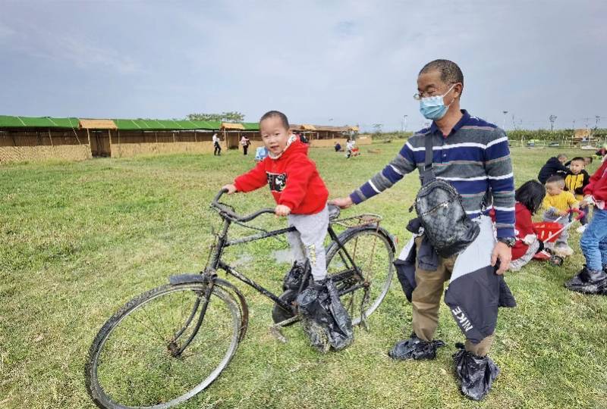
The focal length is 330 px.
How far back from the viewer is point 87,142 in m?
28.5

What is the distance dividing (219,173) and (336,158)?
1257cm

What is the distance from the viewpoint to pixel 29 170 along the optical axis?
54.8 feet

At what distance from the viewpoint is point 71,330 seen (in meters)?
3.67

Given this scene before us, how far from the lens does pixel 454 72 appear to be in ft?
7.70

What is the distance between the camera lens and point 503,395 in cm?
280

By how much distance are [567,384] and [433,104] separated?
2732 millimetres

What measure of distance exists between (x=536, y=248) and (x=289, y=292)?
3616 mm

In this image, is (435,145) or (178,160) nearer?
(435,145)

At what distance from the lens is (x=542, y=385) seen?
9.50 feet

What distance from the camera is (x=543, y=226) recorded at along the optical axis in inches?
206

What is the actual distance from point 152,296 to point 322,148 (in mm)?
43456

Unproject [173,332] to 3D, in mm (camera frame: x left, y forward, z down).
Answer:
(1201, 3070, 1180)

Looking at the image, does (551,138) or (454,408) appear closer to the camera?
(454,408)

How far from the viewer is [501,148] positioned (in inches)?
90.4

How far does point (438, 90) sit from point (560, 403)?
2713 mm

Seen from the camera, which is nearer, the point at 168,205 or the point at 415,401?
the point at 415,401

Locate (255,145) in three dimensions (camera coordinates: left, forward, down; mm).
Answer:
(5332, 36812, -6508)

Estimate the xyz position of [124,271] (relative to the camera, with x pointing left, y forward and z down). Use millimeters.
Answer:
(2751, 5121, 1034)

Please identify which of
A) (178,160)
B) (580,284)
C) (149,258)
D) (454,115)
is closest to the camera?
(454,115)

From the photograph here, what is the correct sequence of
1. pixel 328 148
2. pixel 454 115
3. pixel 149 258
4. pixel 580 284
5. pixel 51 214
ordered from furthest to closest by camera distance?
pixel 328 148 → pixel 51 214 → pixel 149 258 → pixel 580 284 → pixel 454 115

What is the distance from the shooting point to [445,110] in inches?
94.7

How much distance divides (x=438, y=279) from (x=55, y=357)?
3.67m
